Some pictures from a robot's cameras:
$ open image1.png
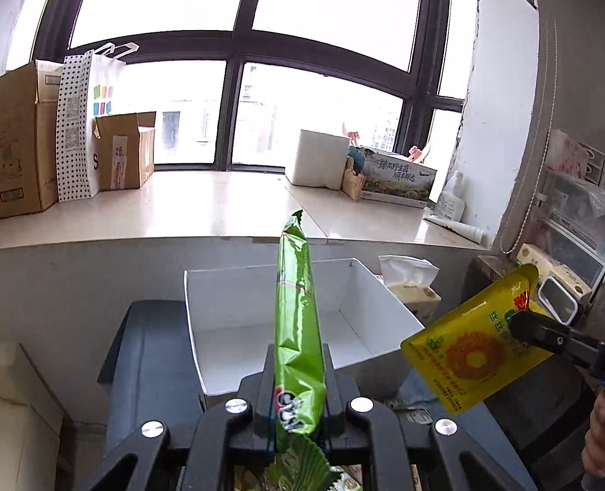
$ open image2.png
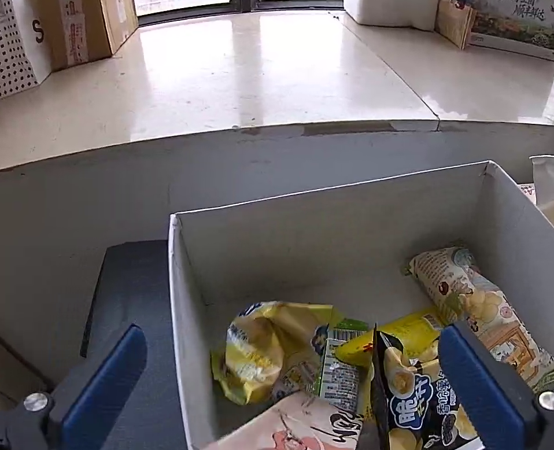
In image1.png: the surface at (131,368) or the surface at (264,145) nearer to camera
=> The surface at (131,368), I think.
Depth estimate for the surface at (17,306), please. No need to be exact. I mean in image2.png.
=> Roughly 46 cm from the viewpoint.
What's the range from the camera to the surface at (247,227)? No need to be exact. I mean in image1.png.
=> About 51 cm.
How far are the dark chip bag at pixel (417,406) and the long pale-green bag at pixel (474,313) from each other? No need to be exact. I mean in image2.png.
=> 10 cm
